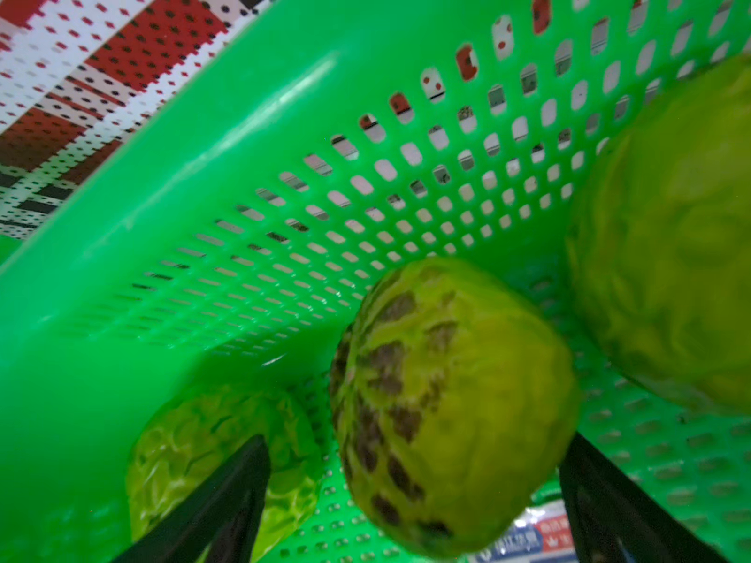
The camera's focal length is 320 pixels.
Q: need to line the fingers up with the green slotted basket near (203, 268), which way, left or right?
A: left
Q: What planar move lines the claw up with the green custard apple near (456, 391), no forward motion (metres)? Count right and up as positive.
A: 0.009, 0.041
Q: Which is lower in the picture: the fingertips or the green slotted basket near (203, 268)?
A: the fingertips
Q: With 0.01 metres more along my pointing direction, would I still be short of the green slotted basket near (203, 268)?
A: yes
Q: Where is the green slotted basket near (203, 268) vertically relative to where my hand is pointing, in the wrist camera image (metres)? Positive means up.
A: 0.048
